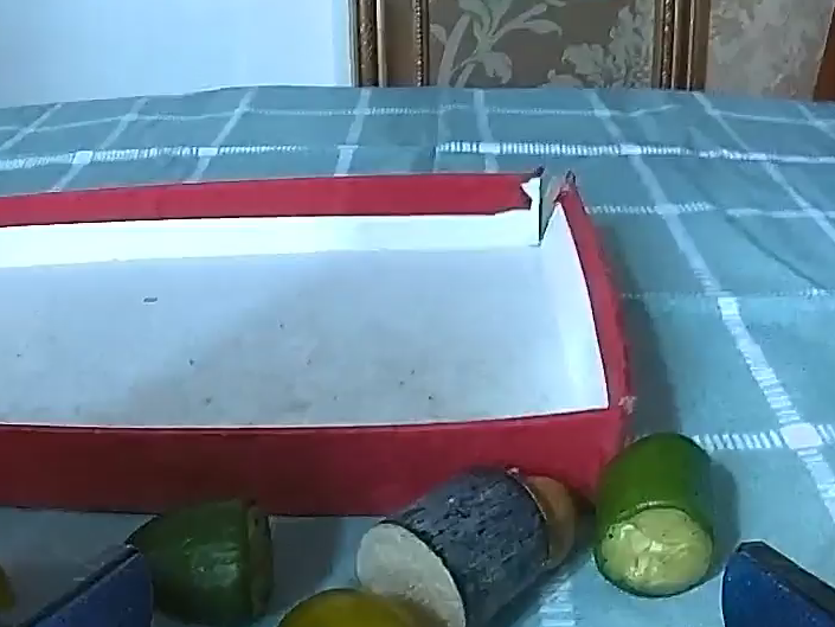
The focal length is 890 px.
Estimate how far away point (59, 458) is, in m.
0.231
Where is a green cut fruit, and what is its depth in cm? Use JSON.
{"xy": [207, 555], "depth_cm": 19.7}
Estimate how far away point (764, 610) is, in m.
0.115
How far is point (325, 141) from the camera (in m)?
0.566
